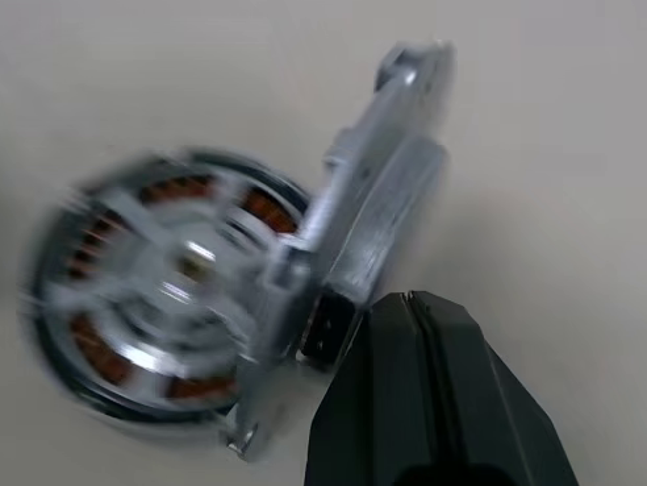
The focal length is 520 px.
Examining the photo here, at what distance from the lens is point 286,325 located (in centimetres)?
8.2

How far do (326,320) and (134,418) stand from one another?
8.6 cm

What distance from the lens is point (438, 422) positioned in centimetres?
6.3

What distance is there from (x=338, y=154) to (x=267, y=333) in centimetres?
3.1

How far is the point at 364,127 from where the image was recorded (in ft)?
0.295

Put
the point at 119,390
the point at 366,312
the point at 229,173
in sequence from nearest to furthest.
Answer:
1. the point at 366,312
2. the point at 119,390
3. the point at 229,173

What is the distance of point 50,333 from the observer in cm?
14.6

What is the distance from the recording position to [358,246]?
0.089 metres

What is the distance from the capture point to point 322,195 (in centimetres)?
8.3

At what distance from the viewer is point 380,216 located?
91 millimetres

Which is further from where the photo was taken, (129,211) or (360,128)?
(129,211)

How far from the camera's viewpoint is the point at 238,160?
0.169 meters

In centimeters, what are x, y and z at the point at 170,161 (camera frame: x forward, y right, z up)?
(16.7, -4.8, 2.6)

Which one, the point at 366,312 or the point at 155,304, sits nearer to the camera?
the point at 366,312

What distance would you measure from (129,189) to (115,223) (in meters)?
0.012

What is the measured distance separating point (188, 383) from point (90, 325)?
1.27 inches

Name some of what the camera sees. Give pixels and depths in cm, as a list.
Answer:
- lid [366,212]: 9.1 cm

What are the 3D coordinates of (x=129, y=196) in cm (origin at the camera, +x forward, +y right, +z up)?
(15.9, -5.8, 1.4)
